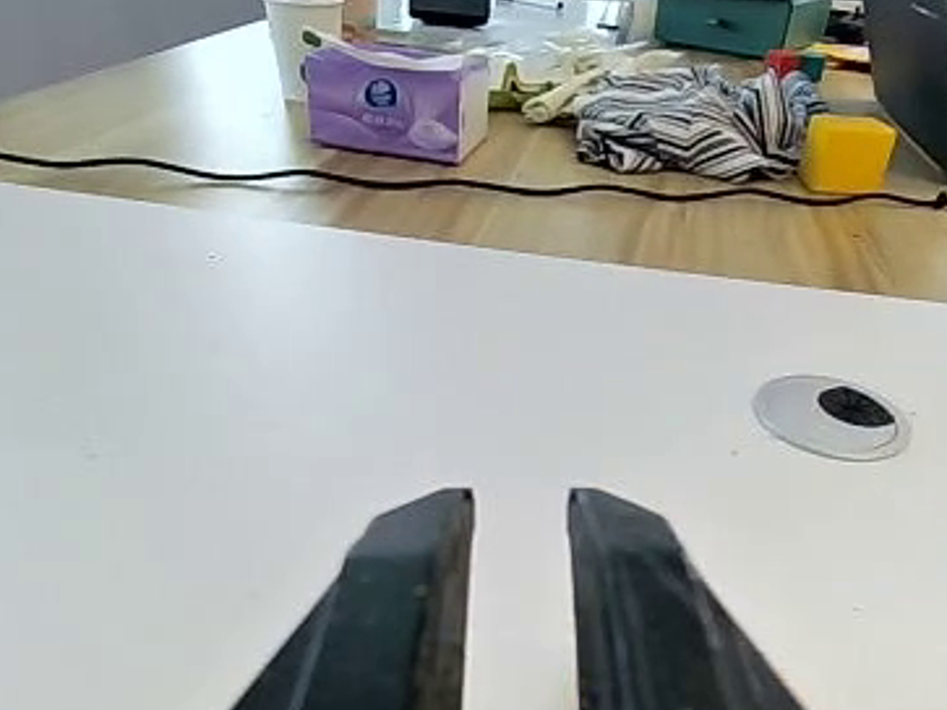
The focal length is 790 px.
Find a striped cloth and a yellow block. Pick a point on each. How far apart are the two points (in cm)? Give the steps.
Striped cloth: at (676, 118), depth ~ 62.4 cm
Yellow block: at (846, 152), depth ~ 59.6 cm
Difference in the image plane ~ 12.7 cm
Depth difference = 62.4 - 59.6 = 2.8 cm
Straight-line distance = sqrt(difference in the image plane**2 + depth difference**2) = sqrt(12.7**2 + 2.8**2) = 13.0 cm
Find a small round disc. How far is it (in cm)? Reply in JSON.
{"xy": [833, 418], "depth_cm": 31.7}
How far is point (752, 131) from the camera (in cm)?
64.8
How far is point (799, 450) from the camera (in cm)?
30.0
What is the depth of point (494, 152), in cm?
63.6
